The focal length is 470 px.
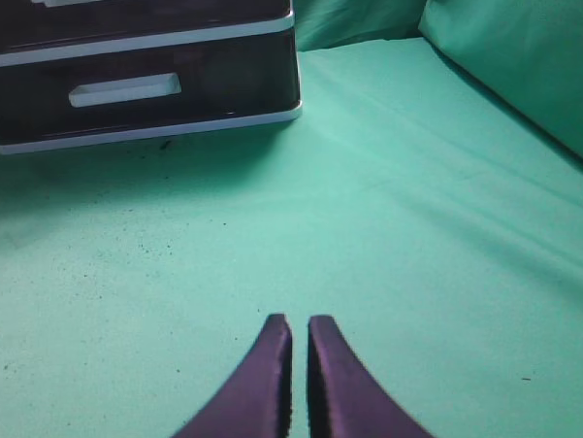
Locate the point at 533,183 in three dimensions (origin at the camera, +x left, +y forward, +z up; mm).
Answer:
(-192, 377, 29)

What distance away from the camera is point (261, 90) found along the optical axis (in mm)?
465

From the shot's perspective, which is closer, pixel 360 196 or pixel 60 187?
pixel 360 196

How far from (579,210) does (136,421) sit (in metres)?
0.33

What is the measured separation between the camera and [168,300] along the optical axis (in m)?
0.33

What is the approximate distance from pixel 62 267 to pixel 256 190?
0.16 metres

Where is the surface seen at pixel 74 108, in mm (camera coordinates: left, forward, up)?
(215, 475, 110)

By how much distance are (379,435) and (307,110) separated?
0.46m

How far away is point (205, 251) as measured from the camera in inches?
14.15

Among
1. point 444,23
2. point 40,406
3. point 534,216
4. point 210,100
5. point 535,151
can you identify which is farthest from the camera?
point 444,23

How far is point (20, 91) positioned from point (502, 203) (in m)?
0.45

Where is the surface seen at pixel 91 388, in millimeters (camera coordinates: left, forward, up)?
(116, 285, -99)

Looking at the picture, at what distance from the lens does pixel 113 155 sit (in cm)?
47.8

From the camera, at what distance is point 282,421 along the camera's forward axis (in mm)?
91

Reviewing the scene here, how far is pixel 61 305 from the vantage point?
0.33 m

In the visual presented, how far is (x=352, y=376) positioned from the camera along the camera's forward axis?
0.09 metres

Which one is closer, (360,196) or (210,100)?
(360,196)

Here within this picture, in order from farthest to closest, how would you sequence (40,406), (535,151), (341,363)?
1. (535,151)
2. (40,406)
3. (341,363)

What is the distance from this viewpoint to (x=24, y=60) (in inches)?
17.51

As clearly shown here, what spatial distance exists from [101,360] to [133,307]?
40 mm

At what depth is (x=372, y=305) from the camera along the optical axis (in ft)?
1.00

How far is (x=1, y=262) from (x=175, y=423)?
210 mm

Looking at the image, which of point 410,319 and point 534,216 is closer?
point 410,319
